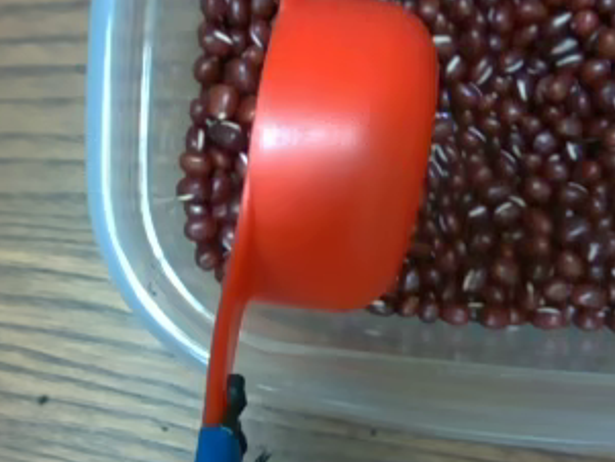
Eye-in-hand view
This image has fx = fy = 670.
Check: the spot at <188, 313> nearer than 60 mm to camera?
Nope.
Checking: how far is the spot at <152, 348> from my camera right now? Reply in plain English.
Depth: 189 mm.
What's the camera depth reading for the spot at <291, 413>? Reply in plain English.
Close to 188 mm.
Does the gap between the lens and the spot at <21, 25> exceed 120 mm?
Yep.
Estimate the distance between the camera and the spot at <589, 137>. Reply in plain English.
Somewhere near 162 mm.
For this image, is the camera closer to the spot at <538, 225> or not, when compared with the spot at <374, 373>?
Yep.
